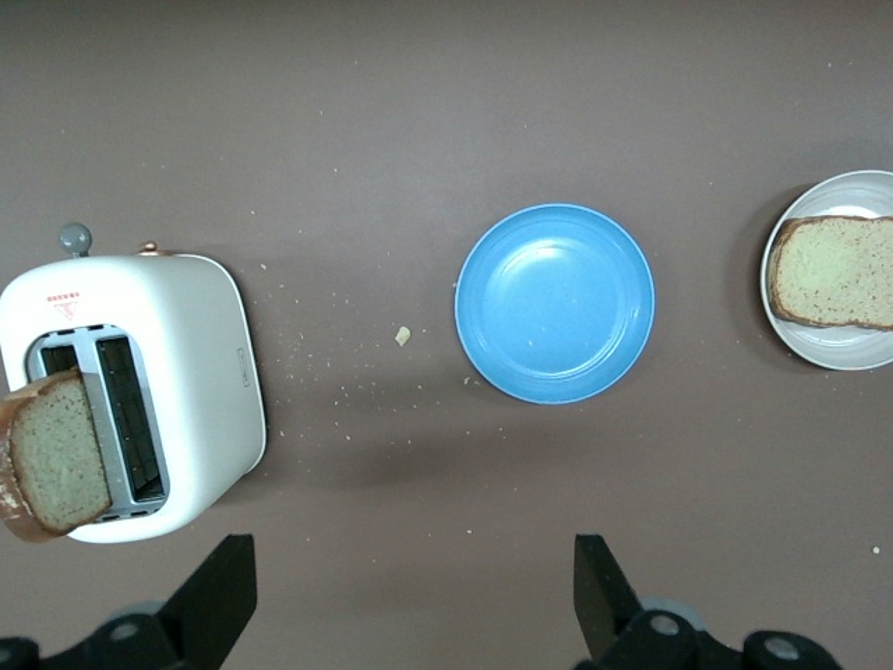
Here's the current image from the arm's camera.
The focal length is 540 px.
1. Which way must you shift to be aligned with the plate seen at (553,286): left or right?
right
2. Is the fingertip distance to the toaster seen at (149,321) shorter than 7 inches?
No
3. Tell me how much farther the gripper must advance to line up with the plate seen at (553,286). Report lengths in inches.
15.4
4. From the wrist camera's point of view, how high or low is the plate seen at (553,286) relative to the gripper's aim? Report lengths in inches. Positive means up.
+3.3
